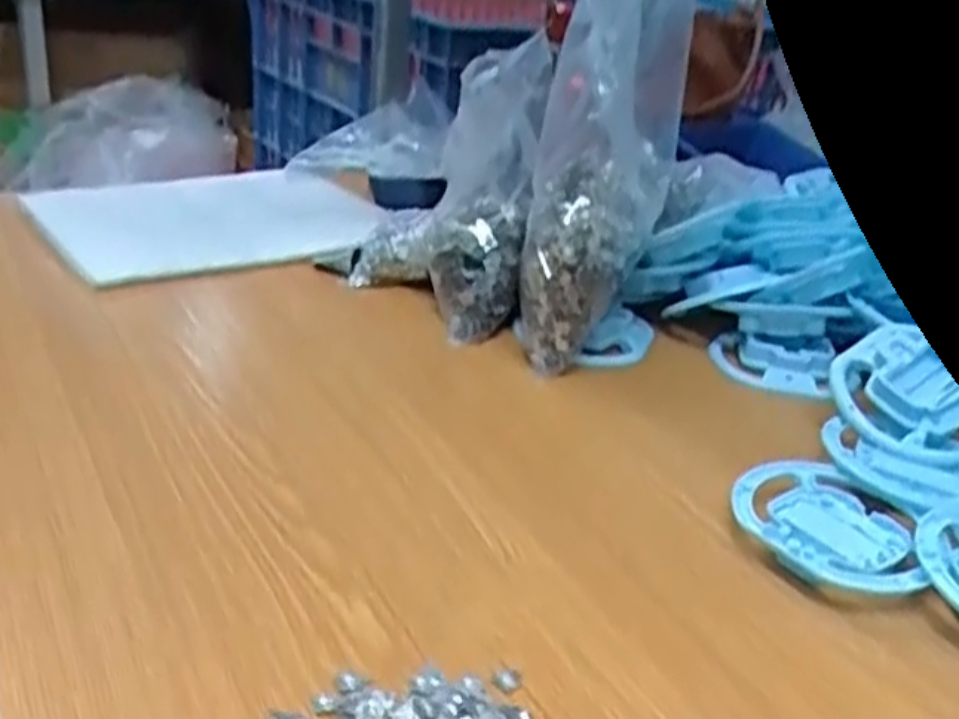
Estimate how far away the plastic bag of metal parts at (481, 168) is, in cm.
71.3
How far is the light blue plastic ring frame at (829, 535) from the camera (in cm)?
52.2
